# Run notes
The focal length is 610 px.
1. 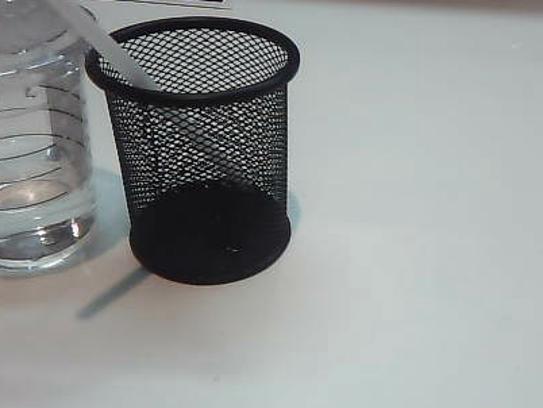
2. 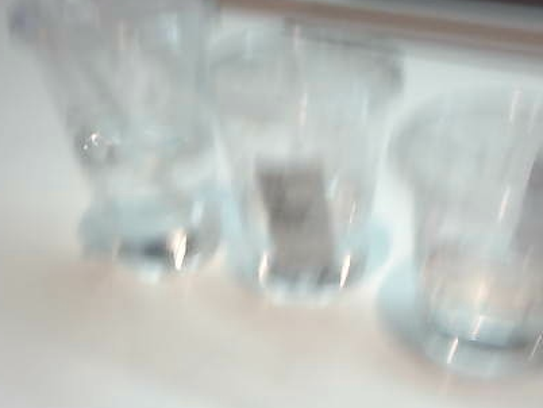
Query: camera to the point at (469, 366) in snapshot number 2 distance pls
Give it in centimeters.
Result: Depth: 27.0 centimetres.
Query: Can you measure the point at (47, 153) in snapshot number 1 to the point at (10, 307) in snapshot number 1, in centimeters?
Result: They're about 7.2 centimetres apart.
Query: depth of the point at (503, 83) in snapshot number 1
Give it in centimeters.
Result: 48.1 centimetres from the camera.
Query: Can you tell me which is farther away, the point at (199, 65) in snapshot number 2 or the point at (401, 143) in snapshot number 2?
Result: The point at (199, 65) in snapshot number 2 is further away.
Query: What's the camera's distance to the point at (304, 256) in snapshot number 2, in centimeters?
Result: Approximately 30.3 centimetres.
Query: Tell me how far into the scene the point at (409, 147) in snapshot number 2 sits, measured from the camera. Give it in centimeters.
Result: It's roughly 24.6 centimetres from the lens.
